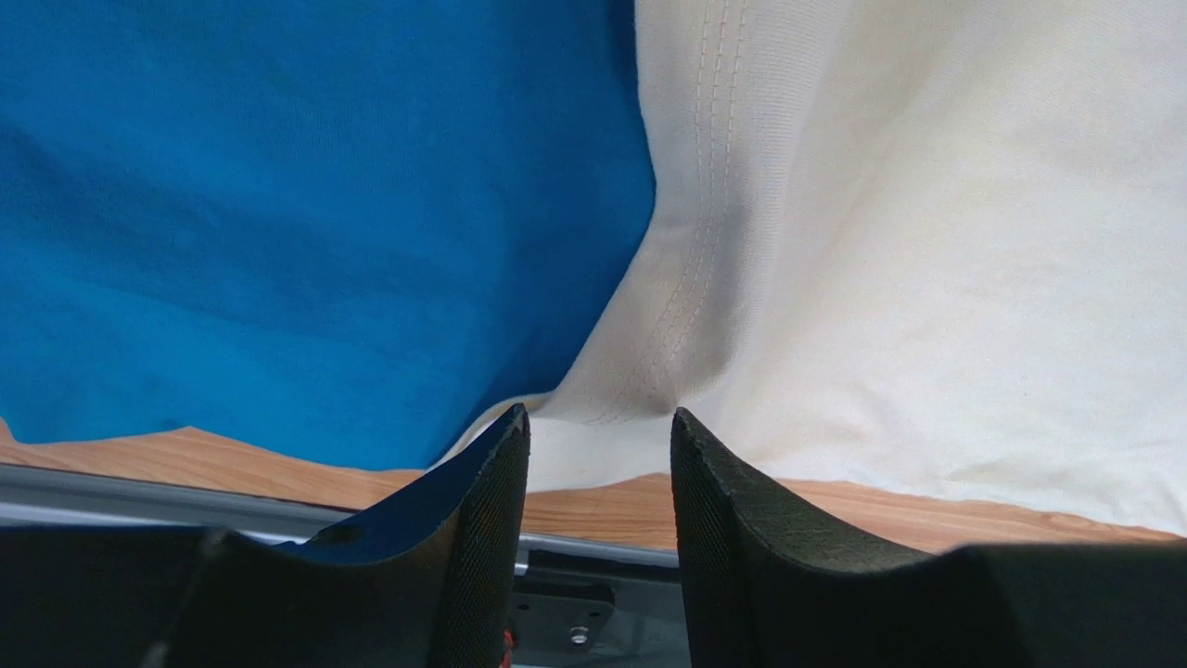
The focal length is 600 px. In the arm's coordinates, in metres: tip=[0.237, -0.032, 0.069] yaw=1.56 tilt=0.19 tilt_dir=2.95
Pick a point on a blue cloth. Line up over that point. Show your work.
Blue cloth: pixel (279, 209)
Spot straight below the gripper: (596, 351)
Error right in the picture ≈ -0.079 m
Error up in the picture ≈ 0.039 m
Picture right, in the arm's axes = (cos(yaw), sin(yaw)) = (cos(1.56), sin(1.56)) = (0.011, 1.000)
Picture up, in the arm's axes = (-sin(yaw), cos(yaw)) = (-1.000, 0.011)
Move = error right × picture right + error up × picture up = -0.079 × (0.011, 1.000) + 0.039 × (-1.000, 0.011) = (-0.040, -0.079) m
Target = tip + move = (0.237, -0.032) + (-0.040, -0.079) = (0.197, -0.111) m
Length of the move = √((-0.040)² + (-0.079)²) = 0.089 m
Already lined up (within 0.02 m)? 0.089 ≥ 0.02, so no
